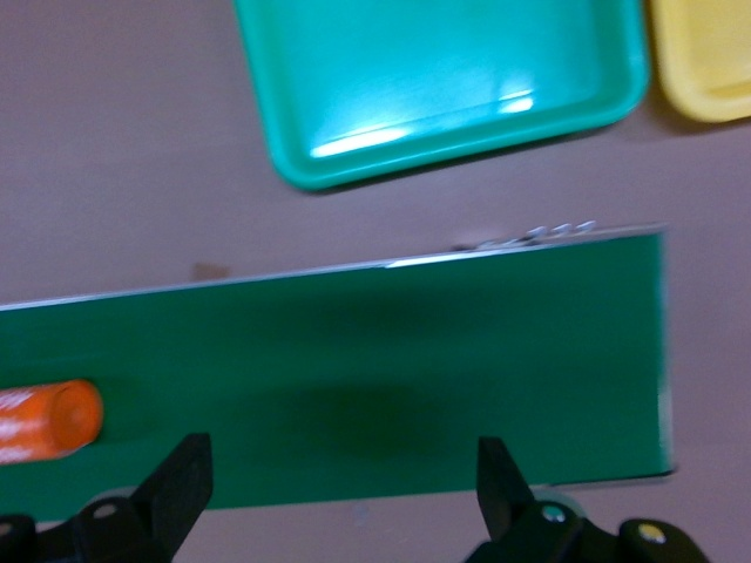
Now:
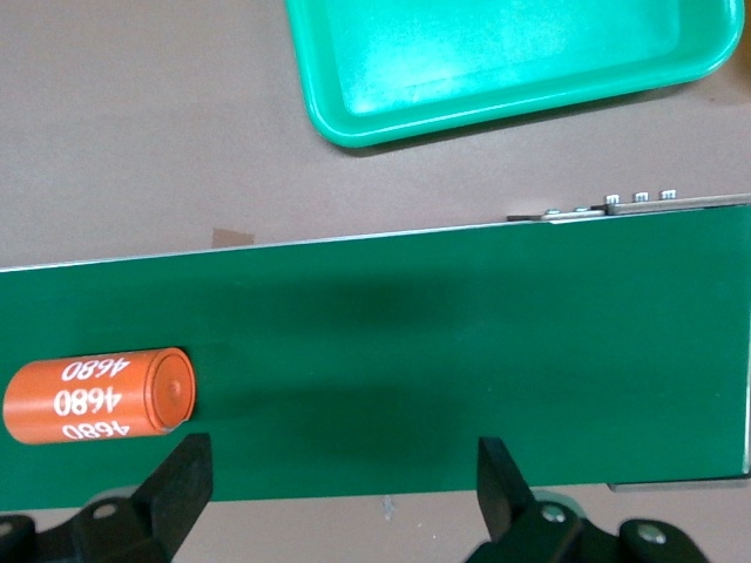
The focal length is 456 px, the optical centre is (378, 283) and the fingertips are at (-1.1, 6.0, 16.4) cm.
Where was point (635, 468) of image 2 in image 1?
[575, 467]
